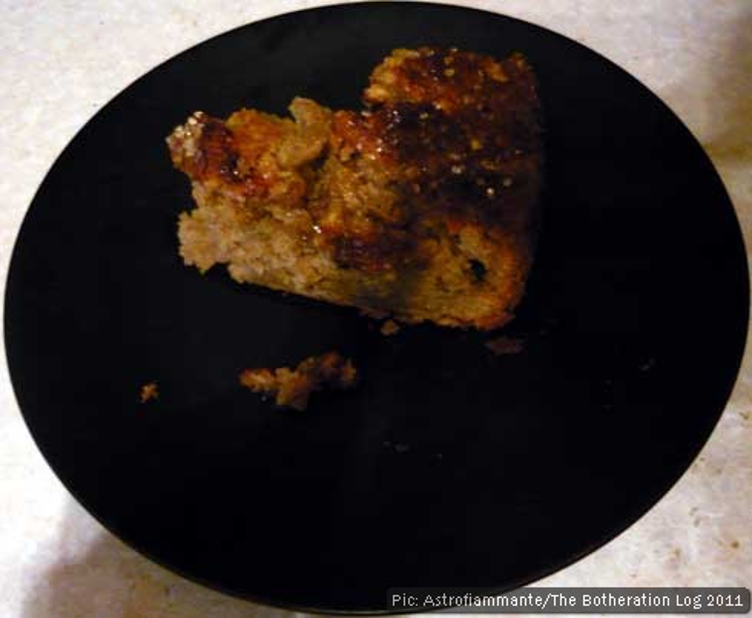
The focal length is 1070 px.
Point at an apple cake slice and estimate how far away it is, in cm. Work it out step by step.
Location: (379, 192)
Endpoints: (180, 216), (539, 177)
Apparent size = sqrt((539 - 180)^2 + (216 - 177)^2) = 361 px
Physical size ≈ 9.6 cm
Depth = focal length * physical size / apparent size = 1070 * 9.6 / 361 = 28.5 cm
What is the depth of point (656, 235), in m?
0.29
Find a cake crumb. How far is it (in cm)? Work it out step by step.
Location: (301, 379)
Endpoints: (243, 385), (356, 370)
Apparent size = sqrt((356 - 243)^2 + (385 - 370)^2) = 114 px
Physical size ≈ 3.0 cm
Depth = focal length * physical size / apparent size = 1070 * 3.0 / 114 = 28.2 cm
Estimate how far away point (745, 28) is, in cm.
36.4
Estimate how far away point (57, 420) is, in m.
0.27
